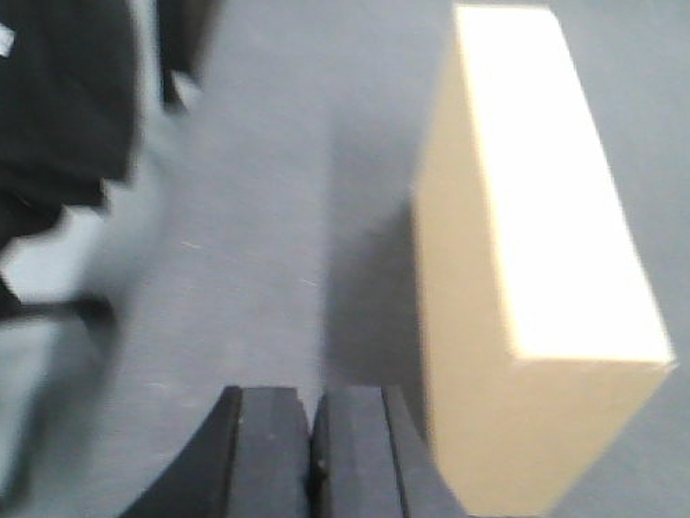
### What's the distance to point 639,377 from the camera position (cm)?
25.3 cm.

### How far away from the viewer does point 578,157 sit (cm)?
30.9 cm.

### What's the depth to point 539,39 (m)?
0.365 m.

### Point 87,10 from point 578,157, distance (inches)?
23.3 in.

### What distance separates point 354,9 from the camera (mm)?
632 mm.

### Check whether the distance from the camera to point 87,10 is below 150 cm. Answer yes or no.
Yes.

